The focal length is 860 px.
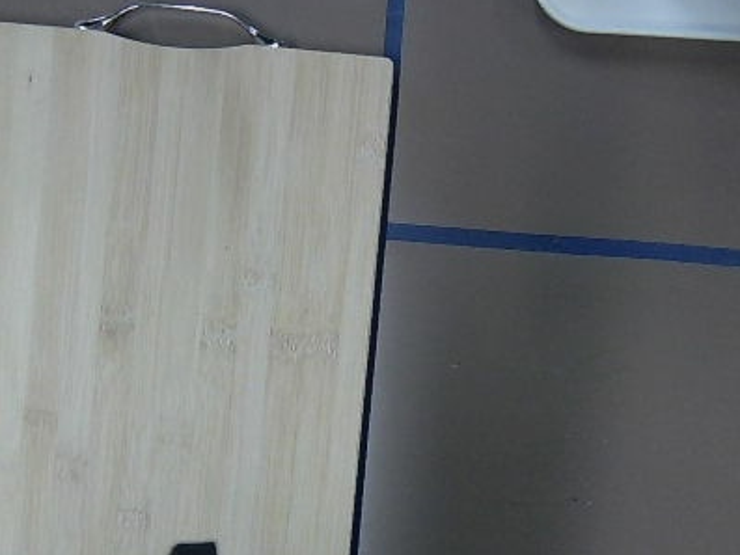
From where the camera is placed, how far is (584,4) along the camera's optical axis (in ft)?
1.55

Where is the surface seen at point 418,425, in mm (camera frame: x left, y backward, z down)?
(-28, -493, 85)

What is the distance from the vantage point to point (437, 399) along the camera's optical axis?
19.34 inches

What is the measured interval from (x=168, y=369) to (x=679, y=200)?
301 millimetres

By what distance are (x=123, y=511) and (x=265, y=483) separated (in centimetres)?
8.2

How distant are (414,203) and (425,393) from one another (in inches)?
4.26

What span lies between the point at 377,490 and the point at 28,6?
33.6 cm

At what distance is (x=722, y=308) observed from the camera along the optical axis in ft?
1.57

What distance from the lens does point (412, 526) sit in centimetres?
49.6

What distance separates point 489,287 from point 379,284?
0.06m

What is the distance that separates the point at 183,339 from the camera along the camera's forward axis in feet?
1.59

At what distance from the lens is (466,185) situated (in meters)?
0.48

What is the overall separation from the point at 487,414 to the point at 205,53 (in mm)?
256

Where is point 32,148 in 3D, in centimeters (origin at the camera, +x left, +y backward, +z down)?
(18.7, -48.4, -7.2)

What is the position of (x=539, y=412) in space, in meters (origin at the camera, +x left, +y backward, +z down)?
(-0.096, -0.489, 0.077)

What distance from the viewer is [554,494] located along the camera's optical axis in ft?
1.61

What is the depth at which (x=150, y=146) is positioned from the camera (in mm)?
482

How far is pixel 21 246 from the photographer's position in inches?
19.16
